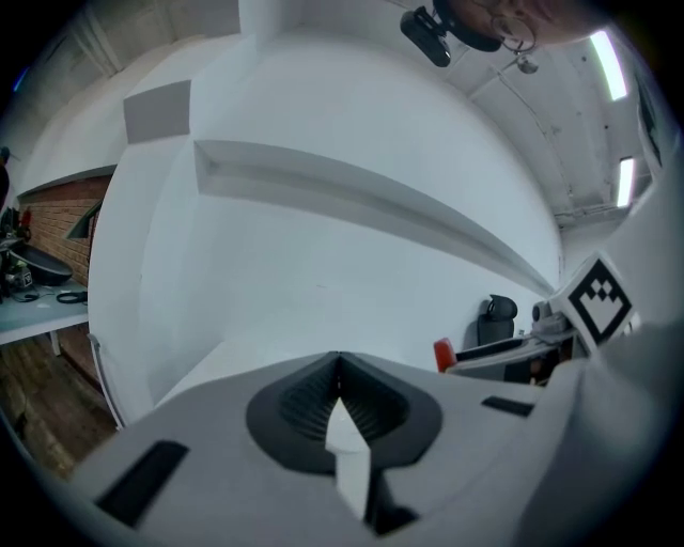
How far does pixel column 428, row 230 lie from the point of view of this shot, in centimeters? 73.7 centimeters
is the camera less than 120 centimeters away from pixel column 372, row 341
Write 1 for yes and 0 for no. 1
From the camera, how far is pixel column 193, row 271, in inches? 18.7 inches
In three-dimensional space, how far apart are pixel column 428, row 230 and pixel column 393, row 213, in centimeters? 21.1 centimeters
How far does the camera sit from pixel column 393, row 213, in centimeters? 68.4 centimeters
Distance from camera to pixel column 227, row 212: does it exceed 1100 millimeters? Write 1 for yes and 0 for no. 0
